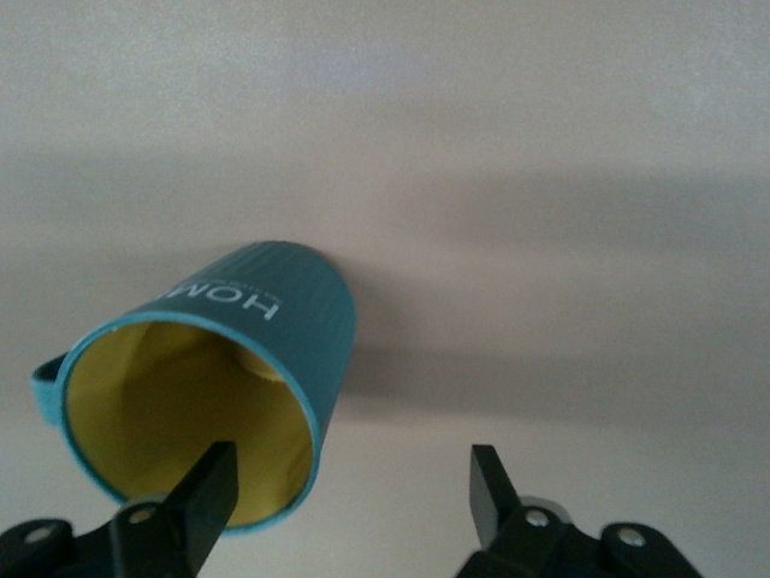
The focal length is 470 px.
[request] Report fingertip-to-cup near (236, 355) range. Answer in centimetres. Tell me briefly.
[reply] roughly 10.4 cm
